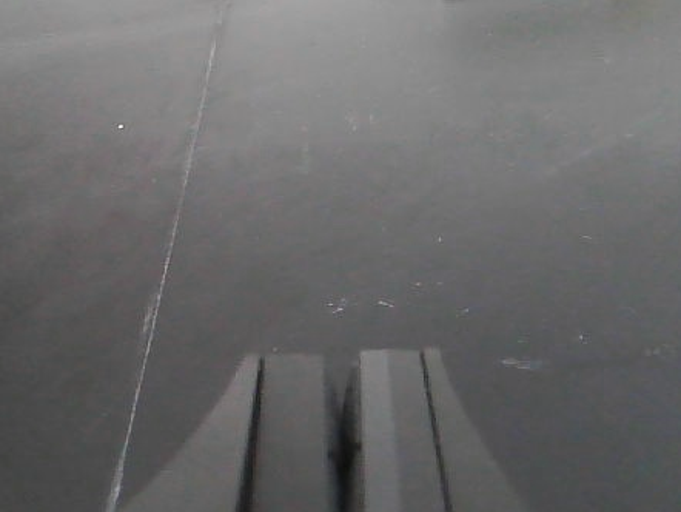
Operator: From the camera's point of view, is the spot at pixel (435, 114) or the spot at pixel (626, 363) farther away?
a. the spot at pixel (435, 114)
b. the spot at pixel (626, 363)
Robot: a
Operator: Measure how far the spot at pixel (435, 114) and the spot at pixel (487, 474) are from each other.
a. 372 mm
b. 211 mm
Robot: a
Operator: Estimate the camera's range to the spot at pixel (30, 394).
a. 144 mm
b. 308 mm
c. 67 mm
d. 31 mm
Robot: b
Operator: Quick one: depth of the spot at pixel (518, 303)?
a. 312 mm
b. 577 mm
Robot: a
Operator: the camera and the spot at pixel (382, 210) less than 200 mm apart?
a. No
b. Yes
Robot: a
Operator: From the camera, how far is the spot at pixel (487, 474)?
a. 43 mm
b. 86 mm
c. 22 mm
d. 170 mm
Robot: b
Operator: Taking 180 mm as the threshold, is the spot at pixel (242, 256) beyond it from the camera?
a. Yes
b. No
Robot: a
